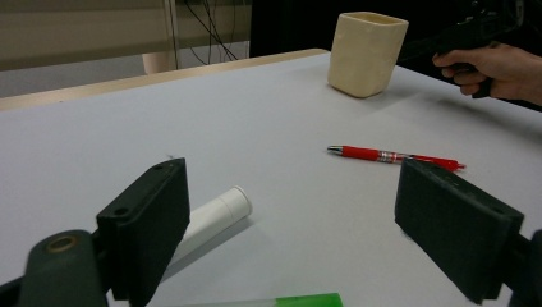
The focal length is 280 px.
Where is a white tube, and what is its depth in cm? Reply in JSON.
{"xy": [228, 207], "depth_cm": 20.7}
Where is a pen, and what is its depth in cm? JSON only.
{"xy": [367, 154], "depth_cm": 30.4}
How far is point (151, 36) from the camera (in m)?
1.544
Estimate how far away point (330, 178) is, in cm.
27.8
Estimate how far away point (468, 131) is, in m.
0.386
